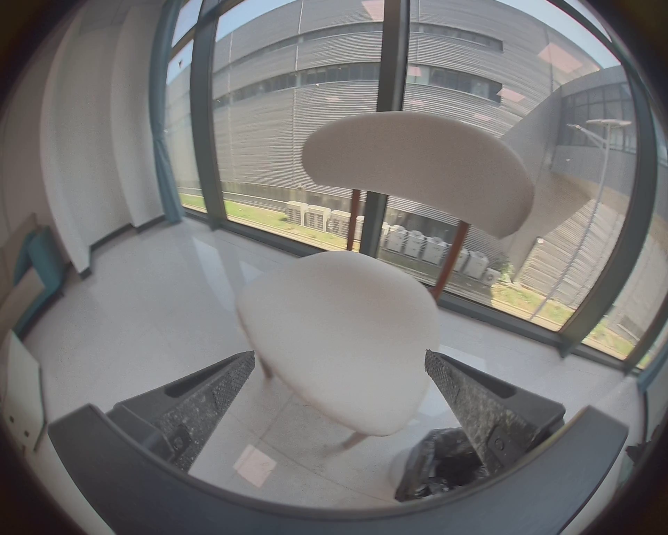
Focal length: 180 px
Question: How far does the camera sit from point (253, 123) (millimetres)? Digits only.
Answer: 849

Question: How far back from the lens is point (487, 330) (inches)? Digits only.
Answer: 30.8

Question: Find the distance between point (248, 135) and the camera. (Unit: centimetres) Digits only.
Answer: 90.6

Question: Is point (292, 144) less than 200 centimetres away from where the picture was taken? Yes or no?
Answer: yes

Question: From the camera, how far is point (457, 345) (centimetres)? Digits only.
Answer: 72.6

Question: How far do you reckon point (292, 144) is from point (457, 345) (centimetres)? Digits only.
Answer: 132.4

